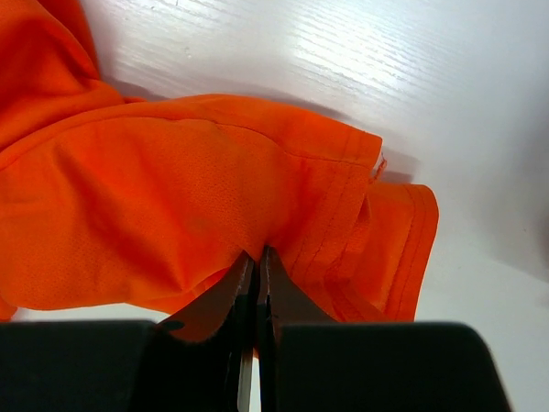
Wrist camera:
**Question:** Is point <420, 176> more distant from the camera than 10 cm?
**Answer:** Yes

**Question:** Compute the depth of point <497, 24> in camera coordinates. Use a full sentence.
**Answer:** From the lens, point <497, 24> is about 20.1 cm away.

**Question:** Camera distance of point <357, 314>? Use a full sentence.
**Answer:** The camera sees point <357, 314> at a depth of 16.8 cm.

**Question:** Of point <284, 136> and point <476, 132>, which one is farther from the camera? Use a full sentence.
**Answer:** Out of point <476, 132> and point <284, 136>, the one further from the camera is point <476, 132>.

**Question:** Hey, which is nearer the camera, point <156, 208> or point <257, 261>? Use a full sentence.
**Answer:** Between point <257, 261> and point <156, 208>, the nearer to the camera turns out to be point <257, 261>.

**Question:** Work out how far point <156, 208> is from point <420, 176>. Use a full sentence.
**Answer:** Measured point to point, point <156, 208> and point <420, 176> are 17.1 cm apart.

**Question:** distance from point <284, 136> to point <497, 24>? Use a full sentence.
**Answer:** Point <497, 24> lies at a distance from point <284, 136> of about 13.8 cm.

